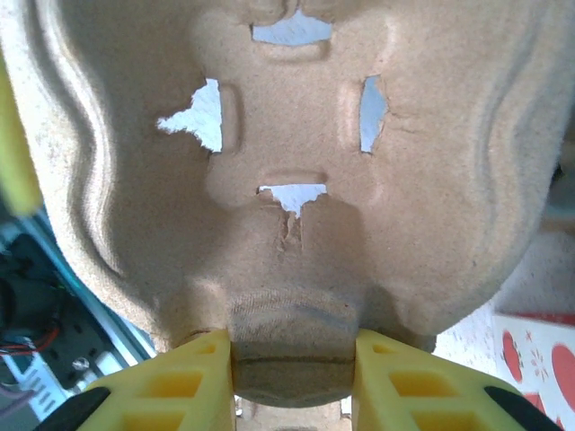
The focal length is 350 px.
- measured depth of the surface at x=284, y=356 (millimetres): 84
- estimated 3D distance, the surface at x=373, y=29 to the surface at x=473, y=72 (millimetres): 35
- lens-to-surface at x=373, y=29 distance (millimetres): 99
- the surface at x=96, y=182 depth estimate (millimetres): 72
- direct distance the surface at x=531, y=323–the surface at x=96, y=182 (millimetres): 286
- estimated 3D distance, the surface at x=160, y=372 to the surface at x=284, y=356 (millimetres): 29
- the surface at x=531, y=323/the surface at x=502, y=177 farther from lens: surface at x=531, y=323
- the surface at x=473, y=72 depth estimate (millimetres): 76
